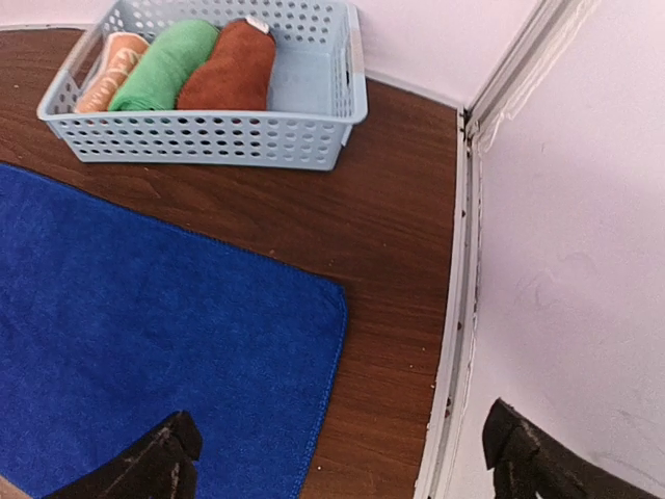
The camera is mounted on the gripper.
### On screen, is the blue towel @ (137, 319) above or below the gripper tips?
above

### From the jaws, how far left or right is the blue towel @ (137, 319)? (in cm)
left by 16.5 cm

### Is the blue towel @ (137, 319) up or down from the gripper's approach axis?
down

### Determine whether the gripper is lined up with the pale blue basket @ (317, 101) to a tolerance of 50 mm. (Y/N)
N

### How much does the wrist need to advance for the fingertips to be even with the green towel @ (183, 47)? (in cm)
28.5 cm

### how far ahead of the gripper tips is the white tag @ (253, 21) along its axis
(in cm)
31.7 cm

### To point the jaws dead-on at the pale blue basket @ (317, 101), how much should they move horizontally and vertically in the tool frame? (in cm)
left by 2.5 cm and up by 8.8 cm

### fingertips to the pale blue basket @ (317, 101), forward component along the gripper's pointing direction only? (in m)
0.342 m

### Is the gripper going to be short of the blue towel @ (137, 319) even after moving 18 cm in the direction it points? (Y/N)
N

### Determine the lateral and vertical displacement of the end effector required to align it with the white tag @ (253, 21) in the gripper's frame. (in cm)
left by 9.2 cm and up by 18.0 cm

